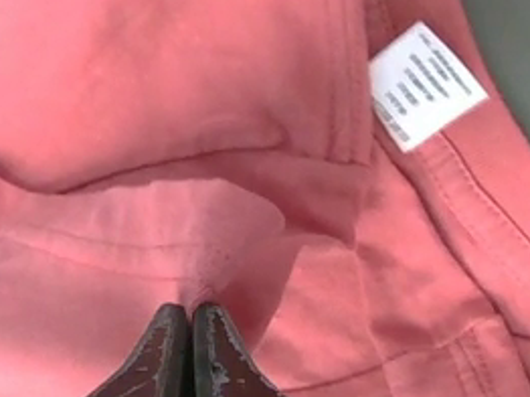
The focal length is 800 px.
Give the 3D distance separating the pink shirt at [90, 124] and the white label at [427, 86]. 10.1 centimeters
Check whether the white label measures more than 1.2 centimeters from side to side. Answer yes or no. Yes
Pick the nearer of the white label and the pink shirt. The white label
